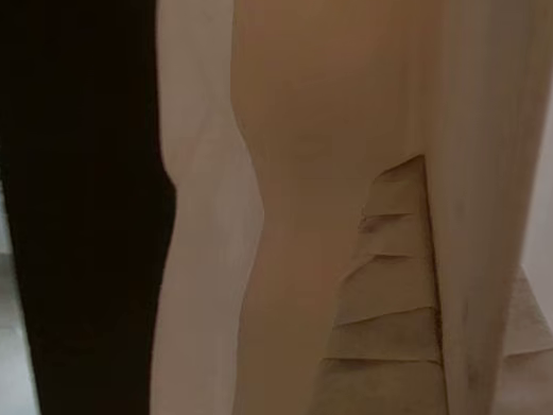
Q: I want to know how far the balcony door seen at (58, 195) is from the camera. No need to be exact.
A: 15 inches.
Q: Tell me how far into the scene point (37, 180) sits, measured from the camera. No need to be exact.
A: 14 inches.
Q: I'd like the distance from the camera to point (81, 66). No need to be exact.
A: 13 inches.
Q: What is the distance between the camera and point (135, 235)? No need to be exact.
A: 15 inches.
Q: dist point (81, 66) to the balcony door seen at (58, 195)? No need to be exact.
A: 3 inches.
Q: How far does point (62, 385) lie from the point of view of this shot? No need to be exact.
A: 17 inches.
Q: How far are point (37, 180) and point (62, 385) from each other? No need to be exact.
A: 5 inches.
Q: What distance is there between point (143, 230) and point (79, 84)? No need to be exact.
A: 3 inches.
